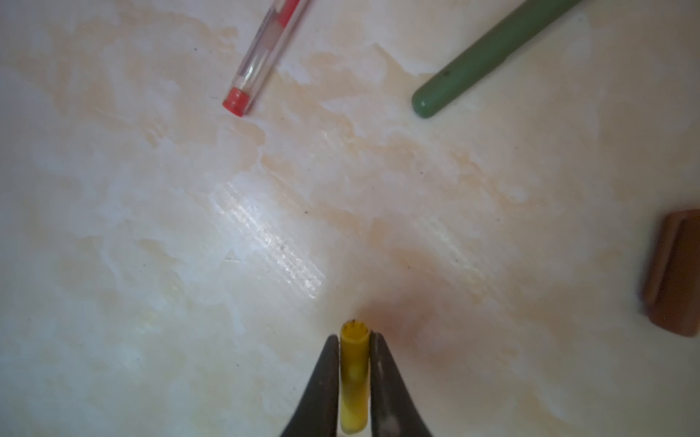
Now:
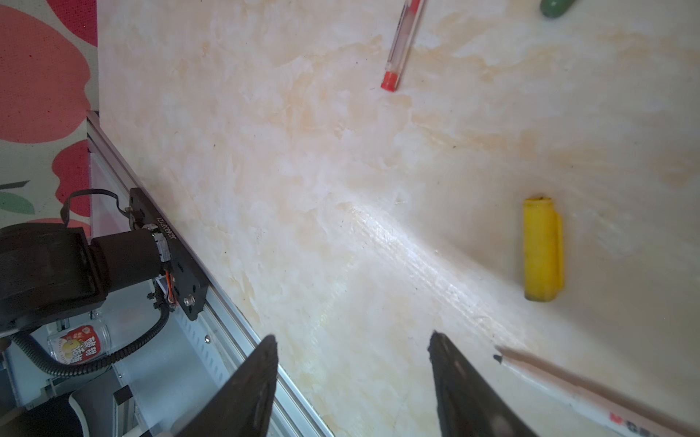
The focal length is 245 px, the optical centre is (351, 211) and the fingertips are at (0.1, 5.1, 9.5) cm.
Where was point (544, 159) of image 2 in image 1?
[388, 253]
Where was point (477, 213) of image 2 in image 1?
[318, 293]
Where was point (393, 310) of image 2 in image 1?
[204, 387]
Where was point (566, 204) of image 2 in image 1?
[397, 302]
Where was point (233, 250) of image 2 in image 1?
out of view
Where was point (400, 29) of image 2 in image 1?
[260, 37]
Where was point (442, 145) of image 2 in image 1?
[293, 205]
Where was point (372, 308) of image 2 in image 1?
[175, 384]
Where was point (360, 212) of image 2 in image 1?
[173, 259]
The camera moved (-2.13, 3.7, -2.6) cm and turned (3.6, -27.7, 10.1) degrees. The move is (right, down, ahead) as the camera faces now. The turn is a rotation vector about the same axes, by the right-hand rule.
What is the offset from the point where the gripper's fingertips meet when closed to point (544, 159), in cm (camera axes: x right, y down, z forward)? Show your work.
In image 1: (388, 253)
Lens distortion: small
With the camera's turn undone = (388, 253) rotated by (-3.6, 27.7, -10.1) degrees = (543, 260)
Disparity in y = 260 - 159 = 101 px
Pixels from centre = 260 - 211 = 49 px
Depth = (focal length * move down - pixels from centre * move ahead) / disparity = (245 * 3.7 - 49 * (-2.6)) / 101 = (906.5 - (-127.4)) / 101 = 1033.9 / 101 = 10.2 cm
Right of the camera ~ 8.1 cm
Down from the camera ~ -2.0 cm
From the fingertips = (right, down, depth) - fingertips = (8.1, -2.0, 10.2) - (0.1, 5.1, 9.5) = (8.0, -7.1, 0.7) cm
Is that point where the fingertips would close? no
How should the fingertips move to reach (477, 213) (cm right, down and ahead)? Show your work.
In image 1: (318, 293)
Lens distortion: small
With the camera's turn undone = (318, 293) rotated by (-3.6, 27.7, -10.1) degrees = (459, 311)
Disparity in y = 311 - 213 = 98 px
Pixels from centre = 311 - 211 = 100 px
Depth = (focal length * move down - pixels from centre * move ahead) / disparity = (245 * 3.7 - 100 * (-2.6)) / 98 = (906.5 - (-260)) / 98 = 1166.5 / 98 = 11.9 cm
Right of the camera = (x - centre x) * depth / focal length = (477 - 351) * 11.9 / 245 = 6.1 cm
Down from the camera = (y - centre y) * depth / focal length = (213 - 211) * 11.9 / 245 = 0.1 cm
From the fingertips = (right, down, depth) - fingertips = (6.1, 0.1, 11.9) - (0.1, 5.1, 9.5) = (6.0, -5.0, 2.4) cm
Is that point where the fingertips would close? no
